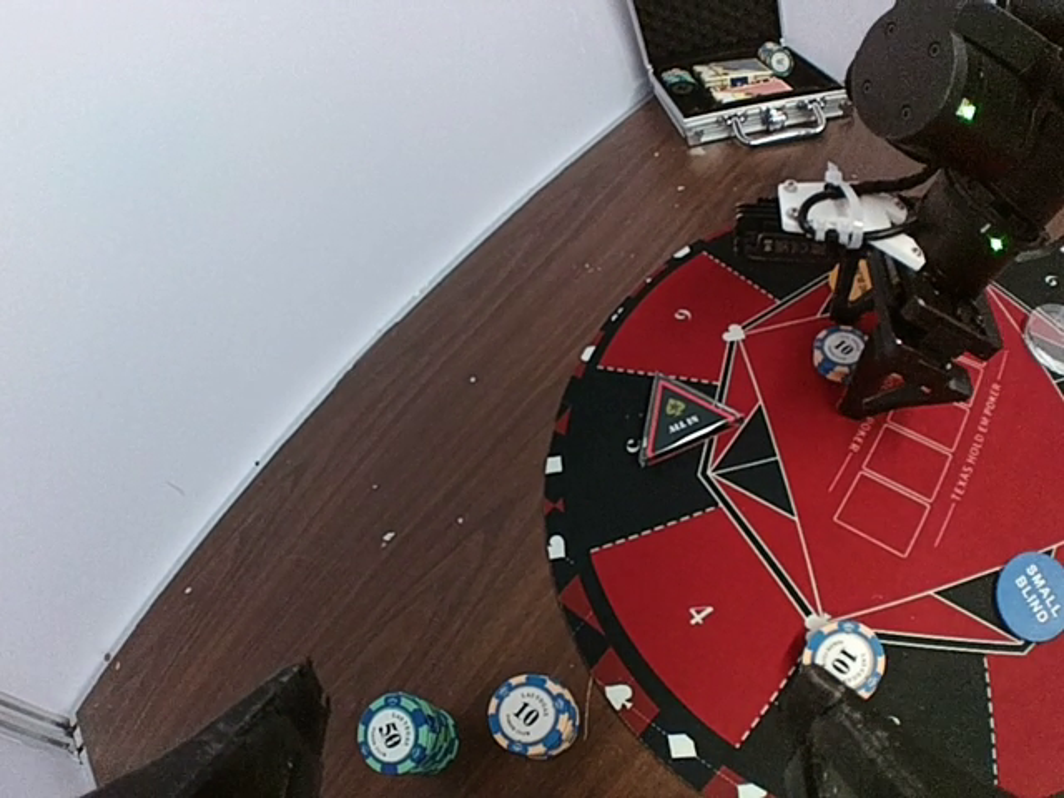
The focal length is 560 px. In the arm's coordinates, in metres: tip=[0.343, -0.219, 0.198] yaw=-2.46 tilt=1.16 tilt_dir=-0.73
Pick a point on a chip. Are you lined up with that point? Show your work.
Chip: at (843, 647)
Where the gripper would land if lowered vertically: (683, 768)
Gap right in the picture ≈ 0.082 m
Gap up in the picture ≈ 0.043 m
Picture right, in the arm's axes = (cos(yaw), sin(yaw)) = (cos(-2.46), sin(-2.46)) = (-0.777, -0.630)
Picture up, in the arm's axes = (-sin(yaw), cos(yaw)) = (0.630, -0.777)
Move = gap right × picture right + gap up × picture up = 0.082 × (-0.777, -0.630) + 0.043 × (0.630, -0.777) = (-0.037, -0.085) m
Target = tip + move = (0.343, -0.219) + (-0.037, -0.085) = (0.306, -0.304) m
Distance to move = √((-0.037)² + (-0.085)²) = 0.093 m
Lined up (within 0.02 m)? 0.093 ≥ 0.02, so no
